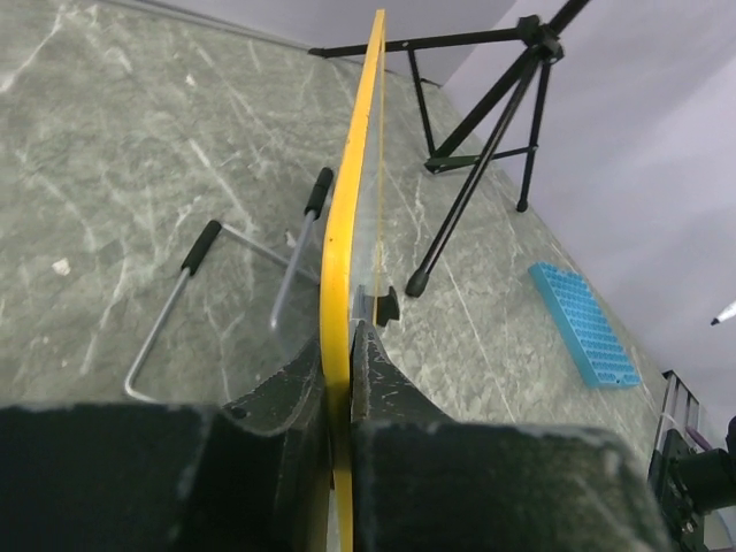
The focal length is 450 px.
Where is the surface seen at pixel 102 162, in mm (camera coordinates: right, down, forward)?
(-190, -84, 322)

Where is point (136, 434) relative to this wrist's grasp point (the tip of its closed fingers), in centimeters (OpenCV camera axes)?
(-1.1, -0.6, -11.6)

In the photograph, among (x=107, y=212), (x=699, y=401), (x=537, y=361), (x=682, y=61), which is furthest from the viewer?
(x=699, y=401)

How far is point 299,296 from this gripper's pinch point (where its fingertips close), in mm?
223

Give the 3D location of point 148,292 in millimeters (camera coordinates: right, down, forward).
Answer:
(-140, 9, 289)

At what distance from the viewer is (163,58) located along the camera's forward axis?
1.413 feet

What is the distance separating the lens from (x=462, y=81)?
921 millimetres

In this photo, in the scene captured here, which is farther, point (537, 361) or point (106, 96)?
point (537, 361)

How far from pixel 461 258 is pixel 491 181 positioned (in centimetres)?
28.5

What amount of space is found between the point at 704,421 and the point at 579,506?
940 mm

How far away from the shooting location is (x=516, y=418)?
45.2cm

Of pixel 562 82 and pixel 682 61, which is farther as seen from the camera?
pixel 562 82

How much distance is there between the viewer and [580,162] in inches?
32.11

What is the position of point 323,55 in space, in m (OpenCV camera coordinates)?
(-0.062, -0.323, 0.649)

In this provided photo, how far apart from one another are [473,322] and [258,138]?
0.983 feet

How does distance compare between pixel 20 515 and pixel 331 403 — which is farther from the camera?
pixel 331 403

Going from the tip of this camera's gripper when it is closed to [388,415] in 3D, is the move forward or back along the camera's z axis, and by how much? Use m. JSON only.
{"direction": "back", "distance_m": 0.074}

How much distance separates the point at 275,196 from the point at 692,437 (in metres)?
0.678

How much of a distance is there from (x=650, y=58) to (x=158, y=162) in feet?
2.542

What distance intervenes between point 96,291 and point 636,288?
839 mm

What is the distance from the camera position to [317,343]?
11.8cm

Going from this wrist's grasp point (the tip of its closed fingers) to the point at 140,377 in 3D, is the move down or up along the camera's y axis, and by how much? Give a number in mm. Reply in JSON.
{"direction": "down", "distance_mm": 39}

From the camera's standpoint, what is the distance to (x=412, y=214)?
55.4cm

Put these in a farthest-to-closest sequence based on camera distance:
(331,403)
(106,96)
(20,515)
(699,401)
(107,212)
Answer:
(699,401) → (106,96) → (107,212) → (331,403) → (20,515)

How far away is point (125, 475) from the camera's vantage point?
0.103 feet

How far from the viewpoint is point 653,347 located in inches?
31.78

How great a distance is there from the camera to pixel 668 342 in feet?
2.597
